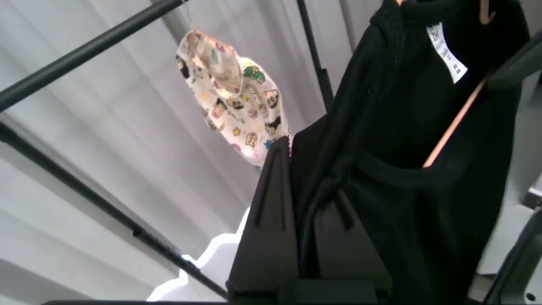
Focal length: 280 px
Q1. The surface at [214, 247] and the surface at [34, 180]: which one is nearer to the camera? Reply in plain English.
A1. The surface at [214, 247] and the surface at [34, 180] differ in depth, and the closer of them is the surface at [34, 180].

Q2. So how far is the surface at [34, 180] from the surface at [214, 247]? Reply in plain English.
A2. distance from the surface at [34, 180] to the surface at [214, 247] is roughly 84.7 cm

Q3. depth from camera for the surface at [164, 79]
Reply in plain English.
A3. Along the camera's viewing axis, the surface at [164, 79] is 100.2 cm out.

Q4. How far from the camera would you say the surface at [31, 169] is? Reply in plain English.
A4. From the lens, the surface at [31, 169] is about 85.6 cm away.

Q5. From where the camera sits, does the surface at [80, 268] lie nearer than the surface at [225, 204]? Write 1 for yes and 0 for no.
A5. 1

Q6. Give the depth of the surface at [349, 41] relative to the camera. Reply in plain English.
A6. The surface at [349, 41] is at a depth of 143.9 cm.

